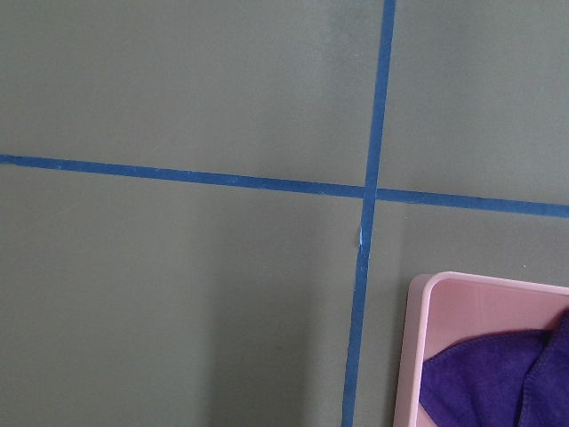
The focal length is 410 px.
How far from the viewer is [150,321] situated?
1.207 feet

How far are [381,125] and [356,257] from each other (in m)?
0.115

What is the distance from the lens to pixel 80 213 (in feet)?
1.255

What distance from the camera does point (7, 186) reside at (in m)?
0.394

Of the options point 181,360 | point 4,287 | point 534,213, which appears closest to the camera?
point 534,213

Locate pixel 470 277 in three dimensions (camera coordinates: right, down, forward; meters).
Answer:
(0.108, 0.038, 0.239)

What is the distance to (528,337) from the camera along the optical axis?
1.059 ft

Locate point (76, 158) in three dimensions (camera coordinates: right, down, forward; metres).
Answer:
(-0.197, -0.050, 0.386)

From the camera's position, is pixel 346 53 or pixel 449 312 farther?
pixel 346 53

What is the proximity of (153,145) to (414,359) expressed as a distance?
0.921ft

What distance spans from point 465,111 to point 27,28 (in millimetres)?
419

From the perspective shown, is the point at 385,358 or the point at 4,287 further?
the point at 4,287

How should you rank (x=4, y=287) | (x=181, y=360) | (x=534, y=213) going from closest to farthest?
1. (x=534, y=213)
2. (x=181, y=360)
3. (x=4, y=287)

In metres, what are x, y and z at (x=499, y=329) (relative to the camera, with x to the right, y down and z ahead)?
(0.171, 0.094, 0.329)

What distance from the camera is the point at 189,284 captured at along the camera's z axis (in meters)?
0.366

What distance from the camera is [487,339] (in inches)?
12.88

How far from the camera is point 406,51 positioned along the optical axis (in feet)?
1.158

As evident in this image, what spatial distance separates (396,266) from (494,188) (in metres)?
0.103

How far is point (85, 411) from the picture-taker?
0.370 m

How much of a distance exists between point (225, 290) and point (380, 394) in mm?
156

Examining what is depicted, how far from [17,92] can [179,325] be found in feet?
0.901

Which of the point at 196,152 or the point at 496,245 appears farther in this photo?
the point at 196,152

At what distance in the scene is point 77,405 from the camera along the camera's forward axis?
37.2 centimetres
